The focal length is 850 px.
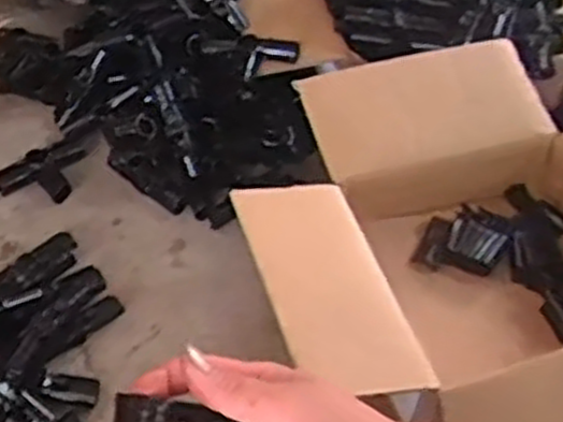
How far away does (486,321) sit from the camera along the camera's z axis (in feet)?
3.49

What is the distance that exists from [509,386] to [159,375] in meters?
0.48

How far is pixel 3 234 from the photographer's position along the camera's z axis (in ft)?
3.50

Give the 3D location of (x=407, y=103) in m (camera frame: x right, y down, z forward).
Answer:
(0.158, -0.141, 1.144)

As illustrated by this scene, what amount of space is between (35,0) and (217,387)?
1.08m

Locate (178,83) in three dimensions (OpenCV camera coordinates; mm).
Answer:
(-138, -172, 1138)

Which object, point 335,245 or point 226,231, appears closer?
point 335,245

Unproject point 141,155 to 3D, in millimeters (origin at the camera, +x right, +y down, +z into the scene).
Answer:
(-184, -73, 1110)

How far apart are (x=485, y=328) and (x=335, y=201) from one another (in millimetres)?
231

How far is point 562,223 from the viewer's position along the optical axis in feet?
3.87

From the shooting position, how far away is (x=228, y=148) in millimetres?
1168

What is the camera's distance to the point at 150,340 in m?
1.01

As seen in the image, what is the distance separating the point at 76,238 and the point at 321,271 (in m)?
0.33

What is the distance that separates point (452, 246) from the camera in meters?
1.11

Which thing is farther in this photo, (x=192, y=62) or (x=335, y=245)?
(x=192, y=62)

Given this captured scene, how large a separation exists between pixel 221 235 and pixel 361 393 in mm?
308

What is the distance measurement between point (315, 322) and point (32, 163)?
0.45 metres

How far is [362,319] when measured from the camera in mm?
908

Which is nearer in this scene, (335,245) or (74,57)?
(335,245)

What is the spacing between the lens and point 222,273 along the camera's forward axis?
1095 mm

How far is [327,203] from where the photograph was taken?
38.28 inches
